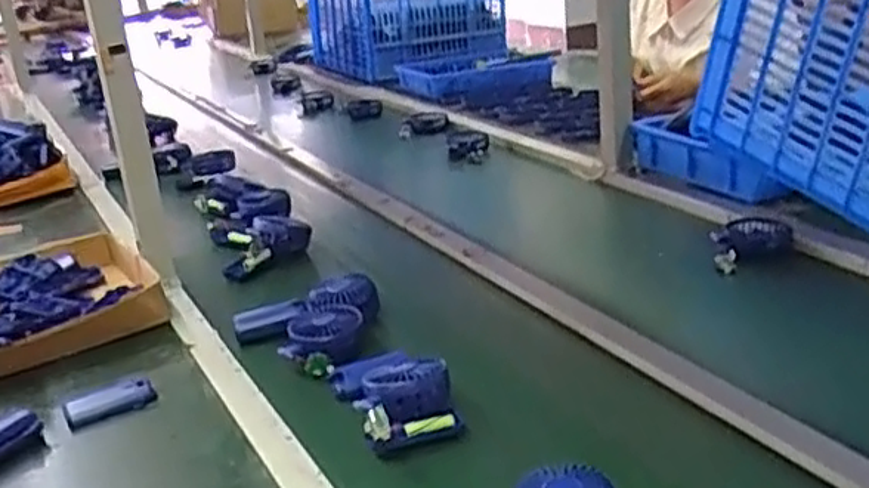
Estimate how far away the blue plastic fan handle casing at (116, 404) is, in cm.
99.8
